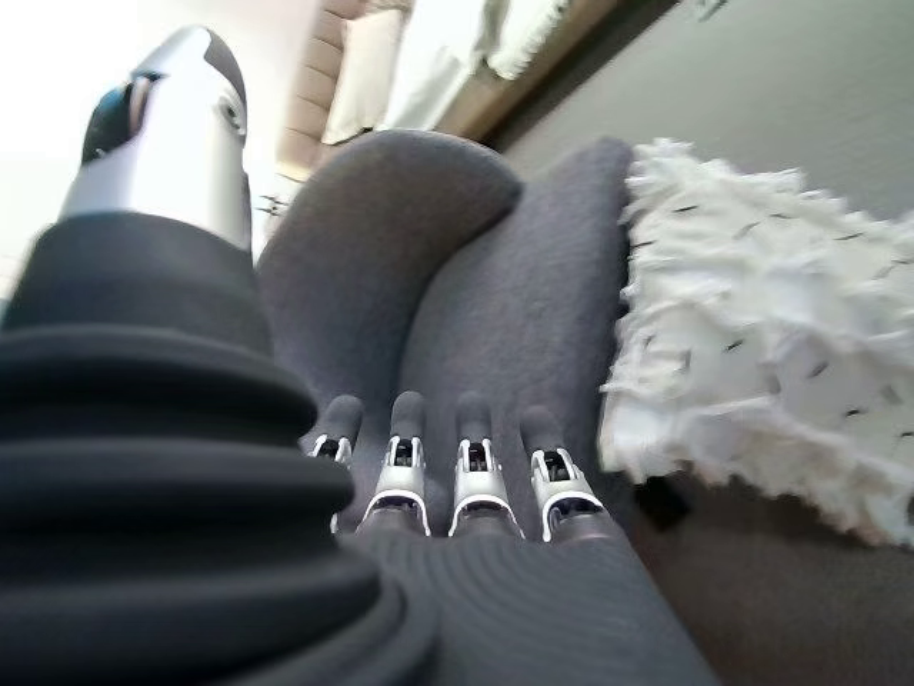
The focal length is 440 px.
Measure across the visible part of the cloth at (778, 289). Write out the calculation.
Real span ≈ 36.0 cm
Endpoints: (757, 486), (792, 170)
Span in pixels = √((792 − 757)² + (486 − 170)²) = 318 px
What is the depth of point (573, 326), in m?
0.574
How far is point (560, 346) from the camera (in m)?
0.573
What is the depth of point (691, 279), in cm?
49.9
